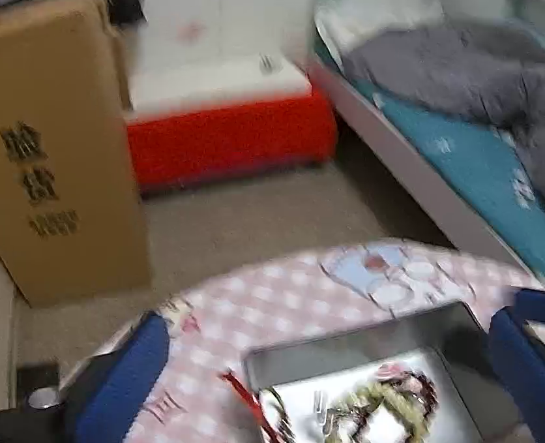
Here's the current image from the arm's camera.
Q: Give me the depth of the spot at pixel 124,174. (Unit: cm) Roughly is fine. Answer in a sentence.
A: In this image, the depth of the spot at pixel 124,174 is roughly 98 cm.
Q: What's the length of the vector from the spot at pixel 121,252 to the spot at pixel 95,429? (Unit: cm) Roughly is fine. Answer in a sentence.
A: The distance of the spot at pixel 121,252 from the spot at pixel 95,429 is about 111 cm.
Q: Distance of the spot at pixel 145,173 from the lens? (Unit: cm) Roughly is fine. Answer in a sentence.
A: The spot at pixel 145,173 appears at a camera distance of 136 cm.
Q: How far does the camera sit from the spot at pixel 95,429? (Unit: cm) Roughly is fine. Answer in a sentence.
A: Measured from the camera, the spot at pixel 95,429 is 7 cm away.
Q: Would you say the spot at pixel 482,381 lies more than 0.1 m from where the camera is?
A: Yes.
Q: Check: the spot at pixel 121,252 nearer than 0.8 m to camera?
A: No.
